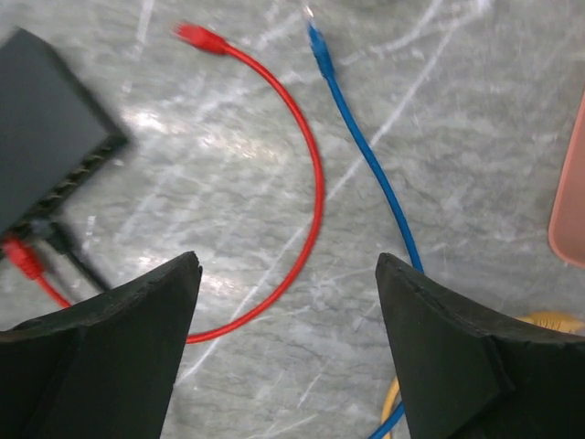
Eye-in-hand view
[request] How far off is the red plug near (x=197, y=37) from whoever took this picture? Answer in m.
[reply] 0.253 meters.
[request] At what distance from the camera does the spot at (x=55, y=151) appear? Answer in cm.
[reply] 24.7 centimeters.
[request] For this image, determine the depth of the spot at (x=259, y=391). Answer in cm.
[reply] 26.5 centimeters.
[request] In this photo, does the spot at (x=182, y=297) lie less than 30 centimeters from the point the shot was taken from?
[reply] Yes.
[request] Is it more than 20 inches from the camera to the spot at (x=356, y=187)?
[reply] No.
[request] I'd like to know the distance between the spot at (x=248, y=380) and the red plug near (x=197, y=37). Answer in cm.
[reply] 25.0 centimeters.
